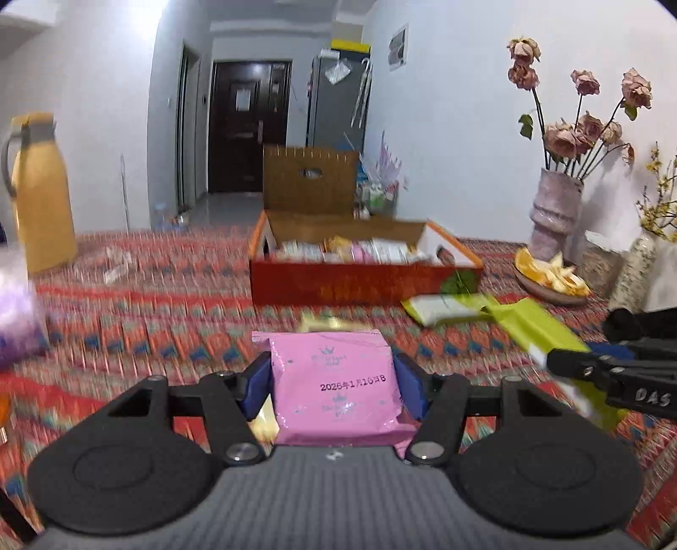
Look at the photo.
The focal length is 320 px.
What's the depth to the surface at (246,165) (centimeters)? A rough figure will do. 433
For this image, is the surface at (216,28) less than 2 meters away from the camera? No
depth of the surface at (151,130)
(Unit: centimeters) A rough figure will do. 216
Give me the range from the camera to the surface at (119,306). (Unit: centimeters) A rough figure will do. 36
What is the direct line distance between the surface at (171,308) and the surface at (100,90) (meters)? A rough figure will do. 2.84
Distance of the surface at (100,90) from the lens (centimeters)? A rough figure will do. 176
